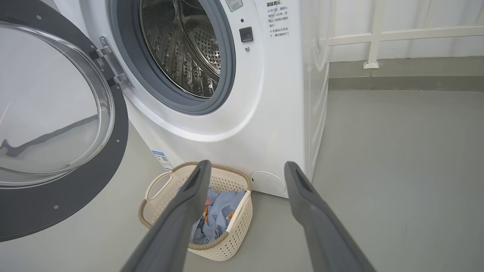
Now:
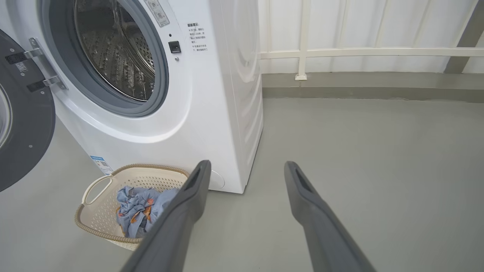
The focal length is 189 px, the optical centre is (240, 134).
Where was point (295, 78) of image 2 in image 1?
[364, 66]
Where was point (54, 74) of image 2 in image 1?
[122, 71]
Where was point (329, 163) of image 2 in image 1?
[416, 172]
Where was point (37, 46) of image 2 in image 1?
[106, 44]
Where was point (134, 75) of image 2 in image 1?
[193, 71]
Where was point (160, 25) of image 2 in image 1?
[231, 10]
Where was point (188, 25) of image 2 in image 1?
[267, 4]
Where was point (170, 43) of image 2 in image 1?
[241, 30]
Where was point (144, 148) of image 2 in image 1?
[204, 146]
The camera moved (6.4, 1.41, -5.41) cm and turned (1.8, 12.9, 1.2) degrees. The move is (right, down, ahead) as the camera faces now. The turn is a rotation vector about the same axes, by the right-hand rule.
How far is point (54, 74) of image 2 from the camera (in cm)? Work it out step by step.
In image 1: (122, 71)
Lens distortion: too large to triangulate
Depth by eye ≈ 48.3 cm
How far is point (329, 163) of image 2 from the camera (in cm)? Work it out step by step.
In image 1: (416, 172)
Lens distortion: too large to triangulate
Depth by eye ≈ 68.9 cm
